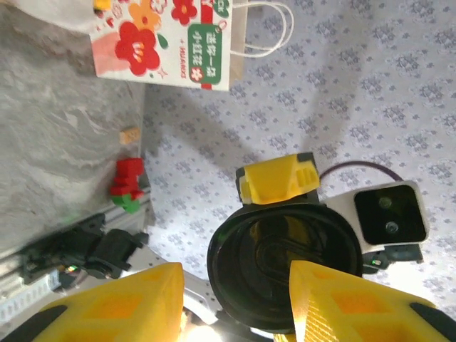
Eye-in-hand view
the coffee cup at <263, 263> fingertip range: 8.7 cm
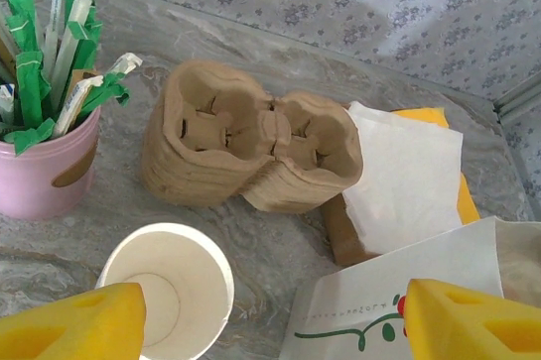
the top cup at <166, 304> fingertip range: 28.5 cm
